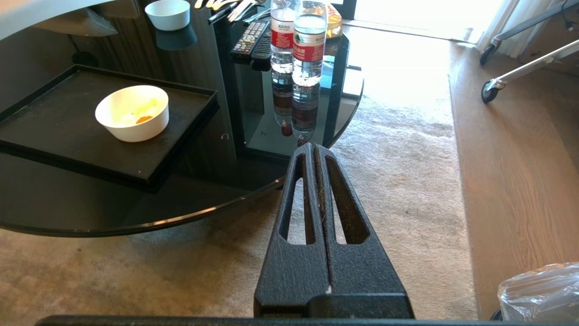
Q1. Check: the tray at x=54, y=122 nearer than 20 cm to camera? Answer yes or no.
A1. No.

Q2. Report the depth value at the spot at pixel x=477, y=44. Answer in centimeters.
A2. Looks like 161.7 cm.

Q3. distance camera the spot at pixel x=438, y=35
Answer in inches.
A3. About 67.3 in from the camera.

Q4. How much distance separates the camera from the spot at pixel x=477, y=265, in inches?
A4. The camera is 32.0 in from the spot at pixel x=477, y=265.

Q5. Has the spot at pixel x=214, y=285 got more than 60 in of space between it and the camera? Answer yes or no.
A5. No.

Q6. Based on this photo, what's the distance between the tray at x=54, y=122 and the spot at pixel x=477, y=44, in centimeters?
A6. Approximately 193.9 cm.

